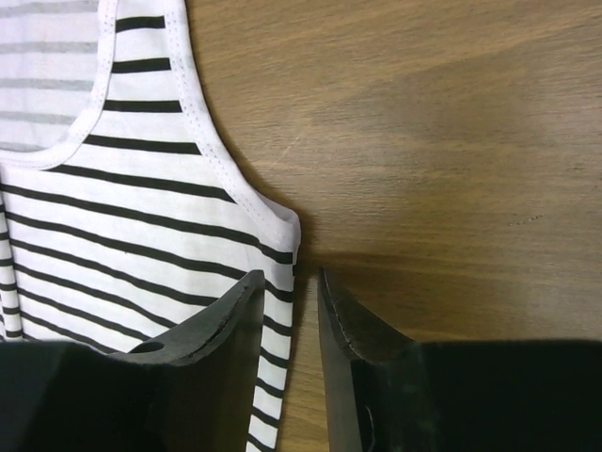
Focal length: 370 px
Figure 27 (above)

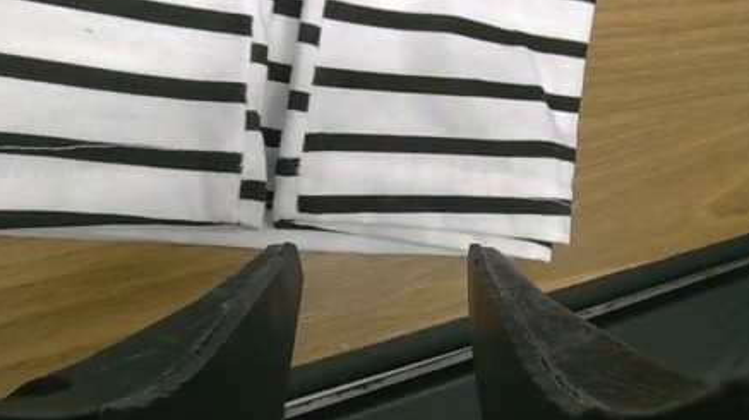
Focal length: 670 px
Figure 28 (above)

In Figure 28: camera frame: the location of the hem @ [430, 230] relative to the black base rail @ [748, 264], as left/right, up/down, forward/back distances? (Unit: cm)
15.1 centimeters to the left, then 2.2 centimeters up, then 9.8 centimeters back

